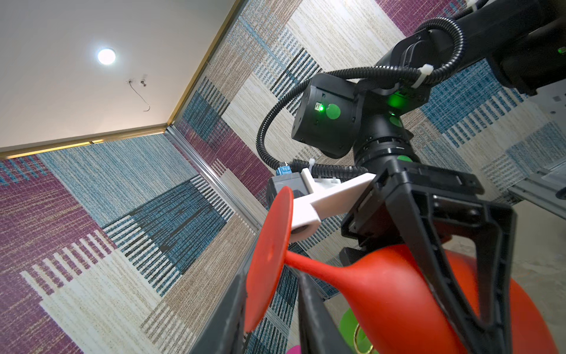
Depth comparison of point (79, 31) and point (95, 152): the farther is point (79, 31).
Going straight from point (418, 297) to point (95, 152) covers 75.2 centimeters.
Point (48, 163) and point (349, 256) sit about 67.2 centimeters from each other.
